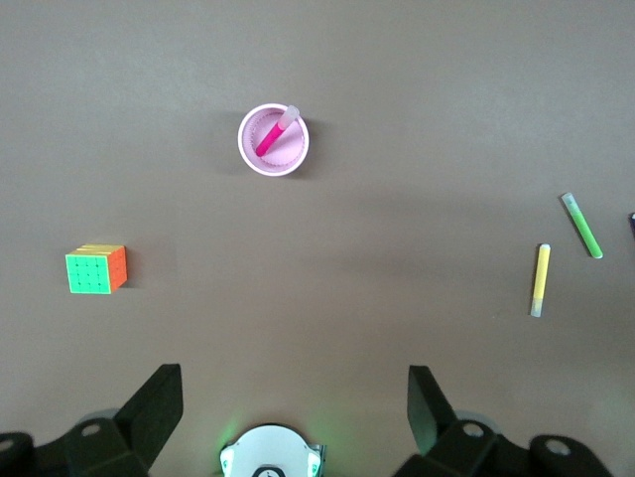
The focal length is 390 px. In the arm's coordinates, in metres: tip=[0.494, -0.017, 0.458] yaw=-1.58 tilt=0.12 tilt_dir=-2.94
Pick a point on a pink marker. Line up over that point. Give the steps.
Pink marker: at (292, 113)
Going straight down, the gripper lands at: (306, 223)
Offset right in the picture ~ -0.012 m
Offset up in the picture ~ 0.154 m
Picture right, in the arm's axes = (cos(yaw), sin(yaw)) = (cos(-1.58), sin(-1.58)) = (-0.009, -1.000)
Picture up, in the arm's axes = (-sin(yaw), cos(yaw)) = (1.000, -0.009)
Move = offset right * picture right + offset up * picture up = -0.012 * (-0.009, -1.000) + 0.154 * (1.000, -0.009) = (0.154, 0.011) m
Target = tip + move = (0.494, -0.017) + (0.154, 0.011) = (0.648, -0.006) m
Distance to move = sqrt(0.154**2 + 0.011**2) = 0.154 m
Lined up already (within 0.02 m)? 0.154 >= 0.02, so no
